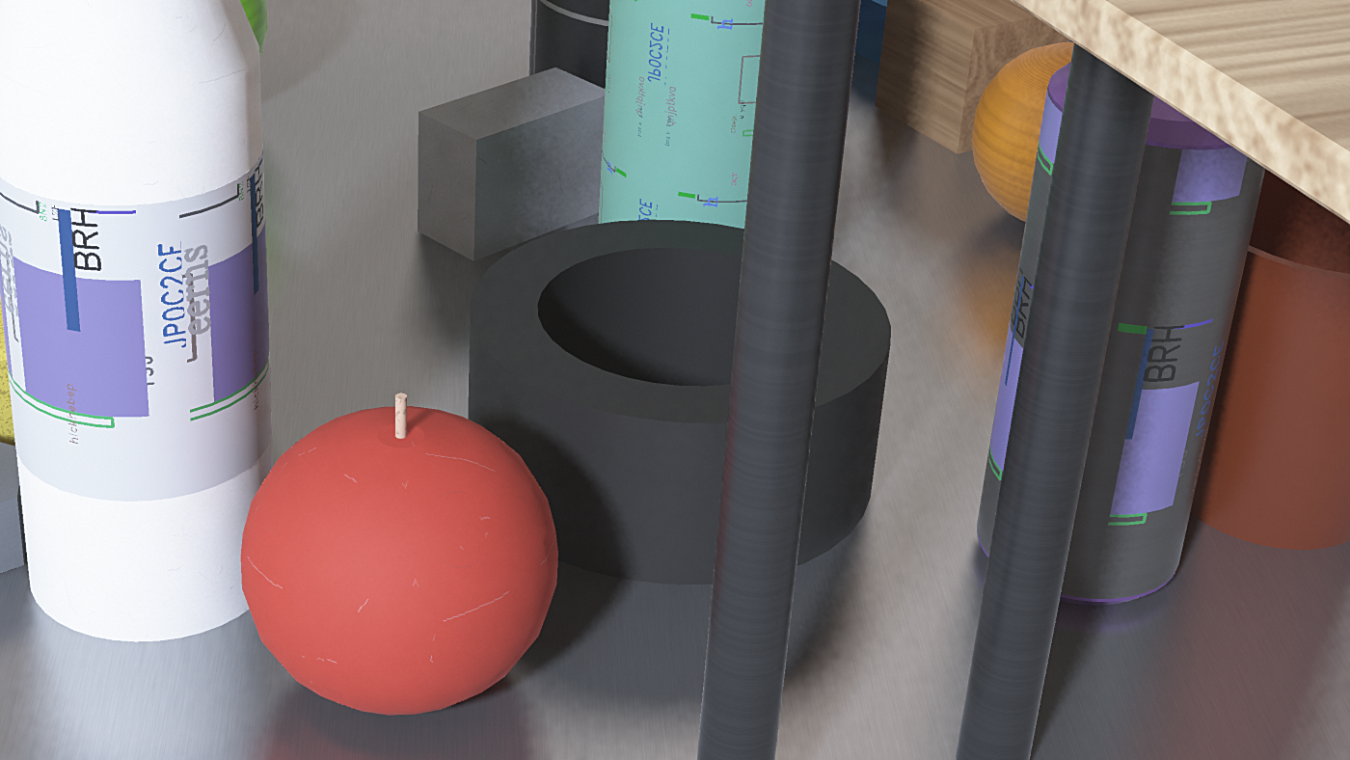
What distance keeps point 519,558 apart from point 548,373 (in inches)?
3.14

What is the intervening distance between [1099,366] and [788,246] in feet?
0.276

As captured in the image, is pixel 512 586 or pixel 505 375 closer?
pixel 512 586

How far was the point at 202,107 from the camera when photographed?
1.518 ft

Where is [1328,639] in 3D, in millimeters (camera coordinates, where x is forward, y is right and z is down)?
(554, 165, 66)

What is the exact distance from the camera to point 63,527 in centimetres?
51.0

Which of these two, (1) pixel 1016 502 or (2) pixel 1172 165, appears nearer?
(1) pixel 1016 502

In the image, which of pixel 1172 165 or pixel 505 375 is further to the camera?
pixel 505 375

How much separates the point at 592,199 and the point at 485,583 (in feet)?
0.922

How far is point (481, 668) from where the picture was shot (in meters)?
0.483

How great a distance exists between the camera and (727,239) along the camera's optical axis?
62.0cm

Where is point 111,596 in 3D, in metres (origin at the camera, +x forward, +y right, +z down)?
(0.515, -0.132, 0.051)

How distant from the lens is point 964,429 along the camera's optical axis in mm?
632

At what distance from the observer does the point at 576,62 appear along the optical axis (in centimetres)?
73.8

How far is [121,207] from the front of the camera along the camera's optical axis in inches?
18.30

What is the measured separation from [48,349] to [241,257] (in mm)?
47

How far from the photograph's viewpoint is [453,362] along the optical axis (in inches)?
25.43

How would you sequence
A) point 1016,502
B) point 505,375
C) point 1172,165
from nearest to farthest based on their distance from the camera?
point 1016,502 < point 1172,165 < point 505,375

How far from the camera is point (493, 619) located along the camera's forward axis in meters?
0.476

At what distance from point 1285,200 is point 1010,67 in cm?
15.0

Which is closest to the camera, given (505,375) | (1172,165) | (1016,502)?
(1016,502)

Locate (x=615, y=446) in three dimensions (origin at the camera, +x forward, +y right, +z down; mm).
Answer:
(538, -15, 16)

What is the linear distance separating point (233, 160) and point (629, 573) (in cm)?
15.1
